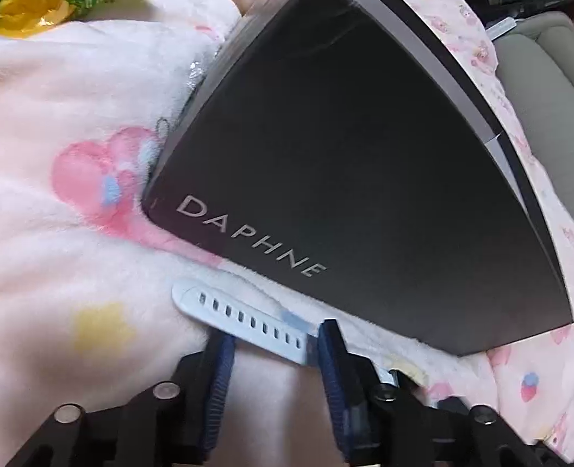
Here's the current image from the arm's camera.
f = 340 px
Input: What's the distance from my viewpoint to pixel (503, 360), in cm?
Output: 22.7
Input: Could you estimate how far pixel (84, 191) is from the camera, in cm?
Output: 10.7
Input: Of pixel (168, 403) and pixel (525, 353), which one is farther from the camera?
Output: pixel (525, 353)
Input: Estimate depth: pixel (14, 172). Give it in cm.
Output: 8.9
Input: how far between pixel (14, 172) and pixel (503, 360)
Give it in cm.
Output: 34.2
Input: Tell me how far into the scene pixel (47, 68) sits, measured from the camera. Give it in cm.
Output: 10.7
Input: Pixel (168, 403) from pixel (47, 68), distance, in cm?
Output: 14.4
